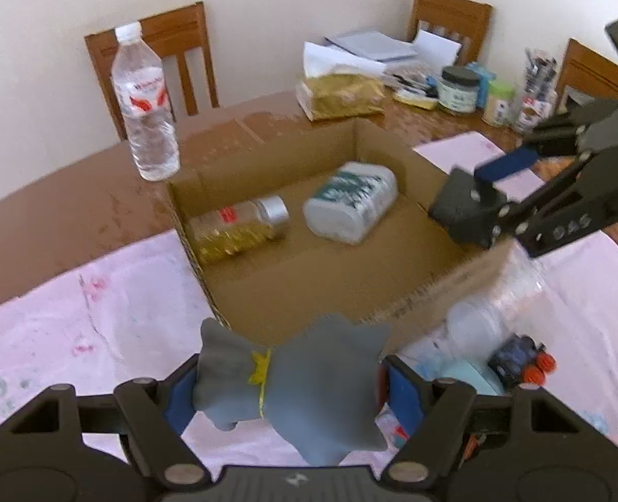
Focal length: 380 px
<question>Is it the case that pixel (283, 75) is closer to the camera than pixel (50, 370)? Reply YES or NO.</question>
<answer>NO</answer>
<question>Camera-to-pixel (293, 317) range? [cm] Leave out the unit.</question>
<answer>32.1</answer>
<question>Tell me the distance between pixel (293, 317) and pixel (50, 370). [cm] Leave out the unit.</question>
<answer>24.1</answer>
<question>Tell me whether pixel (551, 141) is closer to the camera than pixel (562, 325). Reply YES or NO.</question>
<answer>YES</answer>
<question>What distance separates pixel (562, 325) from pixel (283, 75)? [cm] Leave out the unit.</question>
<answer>135.1</answer>
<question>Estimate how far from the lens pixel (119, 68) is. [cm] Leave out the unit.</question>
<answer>39.2</answer>
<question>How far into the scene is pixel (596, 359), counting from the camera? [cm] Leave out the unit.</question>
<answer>28.6</answer>
